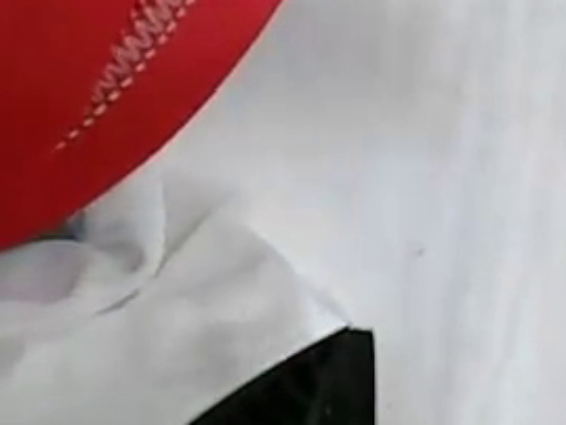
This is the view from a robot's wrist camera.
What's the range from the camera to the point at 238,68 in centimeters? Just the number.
19.6
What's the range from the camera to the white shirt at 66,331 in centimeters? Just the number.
15.3
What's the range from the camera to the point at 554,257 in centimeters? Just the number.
18.8
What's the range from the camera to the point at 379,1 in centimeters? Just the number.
18.7
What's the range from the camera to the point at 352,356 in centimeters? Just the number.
12.7
